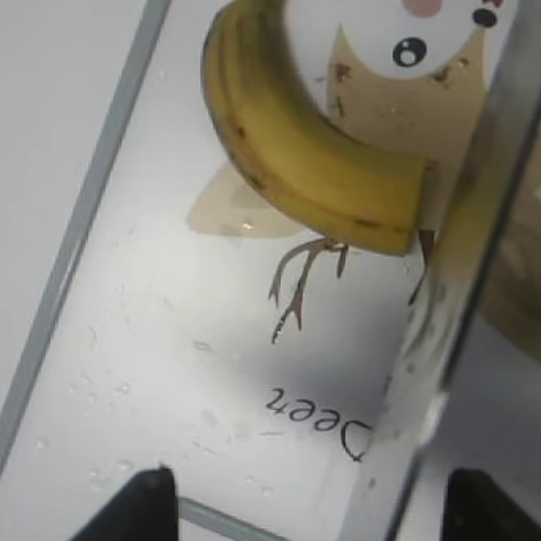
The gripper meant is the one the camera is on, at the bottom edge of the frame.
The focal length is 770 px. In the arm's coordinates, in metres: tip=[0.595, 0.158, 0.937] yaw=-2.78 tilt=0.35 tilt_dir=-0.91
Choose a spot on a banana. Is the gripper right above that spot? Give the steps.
Banana: pixel (350, 190)
Where the gripper would land: (350, 403)
Offset right in the picture ≈ 0.001 m
Offset up in the picture ≈ 0.070 m
Picture right, in the arm's axes = (cos(yaw), sin(yaw)) = (cos(-2.78), sin(-2.78)) = (-0.935, -0.354)
Picture up, in the arm's axes = (-sin(yaw), cos(yaw)) = (0.354, -0.935)
Move = offset right × picture right + offset up × picture up = 0.001 × (-0.935, -0.354) + 0.070 × (0.354, -0.935) = (0.024, -0.066) m
New position = tip + move = (0.595, 0.158) + (0.024, -0.066) = (0.619, 0.092) m
Length of the move = √(0.024² + (-0.066)²) = 0.070 m
Lined up (within 0.02 m)? 0.070 ≥ 0.02, so no
